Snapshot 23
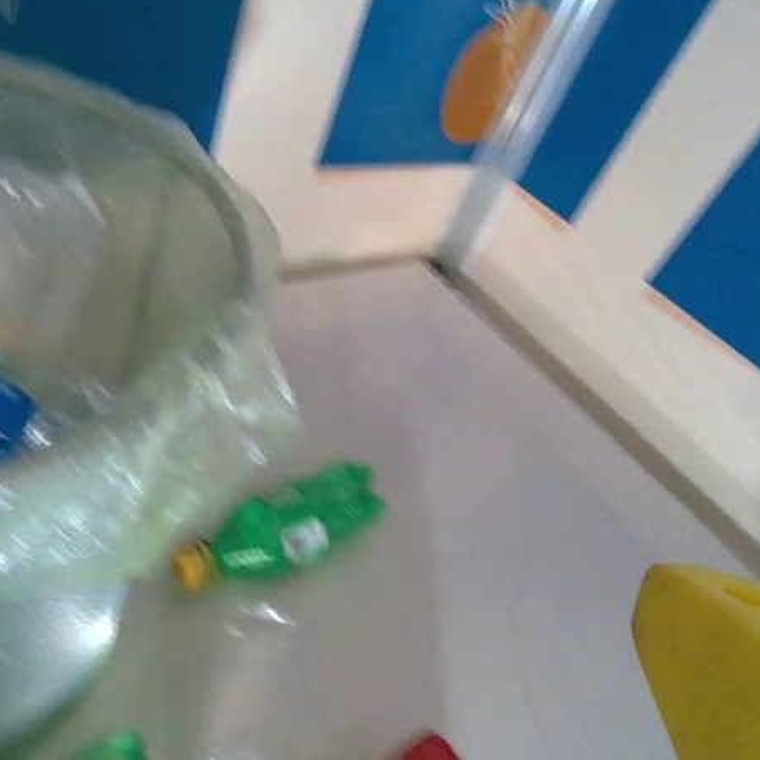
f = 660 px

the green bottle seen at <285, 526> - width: 2 inches
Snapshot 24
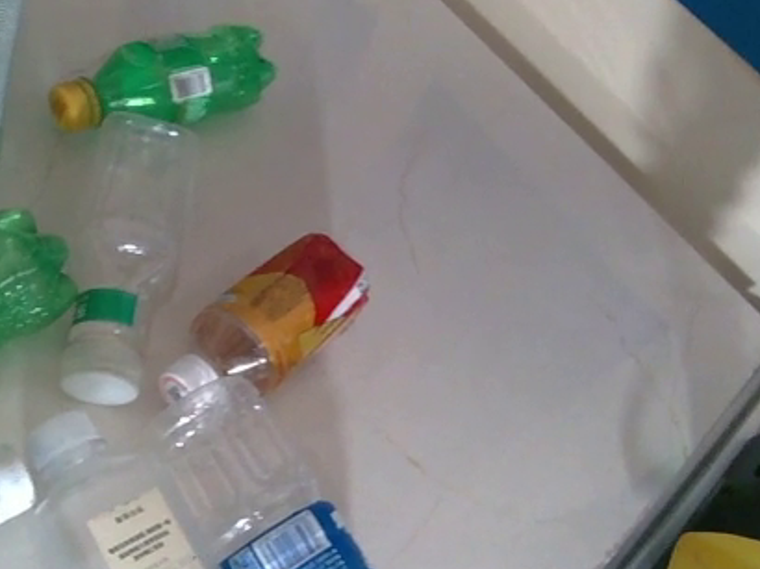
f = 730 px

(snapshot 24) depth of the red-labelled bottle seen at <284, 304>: 15 inches
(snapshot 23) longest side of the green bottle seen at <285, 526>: 6 inches
